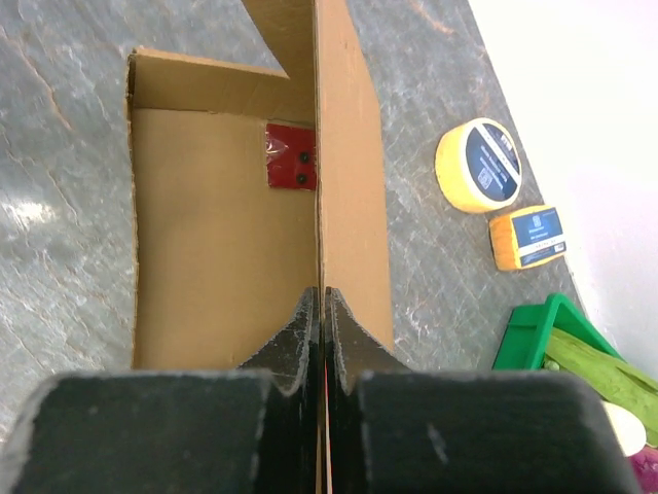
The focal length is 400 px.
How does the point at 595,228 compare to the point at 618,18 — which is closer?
the point at 618,18

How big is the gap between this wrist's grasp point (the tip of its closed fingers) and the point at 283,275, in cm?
20.2

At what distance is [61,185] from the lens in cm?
28.2

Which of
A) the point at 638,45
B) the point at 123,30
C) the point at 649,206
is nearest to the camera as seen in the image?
the point at 123,30

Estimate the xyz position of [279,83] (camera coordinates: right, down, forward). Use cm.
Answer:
(-3.6, -12.4, 30.3)

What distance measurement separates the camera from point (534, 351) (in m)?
0.432

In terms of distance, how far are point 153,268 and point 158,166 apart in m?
0.080

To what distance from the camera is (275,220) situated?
35.2 cm

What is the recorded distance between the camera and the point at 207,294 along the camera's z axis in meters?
0.320

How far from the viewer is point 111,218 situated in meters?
0.296

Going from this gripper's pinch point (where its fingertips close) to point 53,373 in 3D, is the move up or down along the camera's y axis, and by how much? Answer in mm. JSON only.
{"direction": "down", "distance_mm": 66}

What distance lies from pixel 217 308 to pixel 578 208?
0.528m

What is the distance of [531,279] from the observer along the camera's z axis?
21.16 inches

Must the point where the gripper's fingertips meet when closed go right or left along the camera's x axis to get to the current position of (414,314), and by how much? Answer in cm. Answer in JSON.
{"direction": "right", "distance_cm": 9.6}

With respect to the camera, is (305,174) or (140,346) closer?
(140,346)

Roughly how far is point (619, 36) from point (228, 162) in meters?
0.474

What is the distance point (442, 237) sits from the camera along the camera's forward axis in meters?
0.464

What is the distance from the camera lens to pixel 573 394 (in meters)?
0.033

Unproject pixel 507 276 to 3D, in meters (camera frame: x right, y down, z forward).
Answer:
(0.231, 0.037, 0.514)

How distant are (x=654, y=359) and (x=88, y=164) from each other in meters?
0.749

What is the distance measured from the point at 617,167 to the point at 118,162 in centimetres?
57.9

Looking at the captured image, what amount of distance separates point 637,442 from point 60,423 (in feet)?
1.892

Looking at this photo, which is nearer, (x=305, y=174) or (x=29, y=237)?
(x=29, y=237)

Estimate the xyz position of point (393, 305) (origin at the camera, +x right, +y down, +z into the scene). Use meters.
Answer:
(0.068, 0.060, 0.417)

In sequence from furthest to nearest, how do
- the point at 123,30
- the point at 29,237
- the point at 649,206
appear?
the point at 649,206 → the point at 123,30 → the point at 29,237

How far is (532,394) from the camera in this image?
3.3 centimetres

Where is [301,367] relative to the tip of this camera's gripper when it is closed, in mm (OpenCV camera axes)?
(-3, 6, -70)
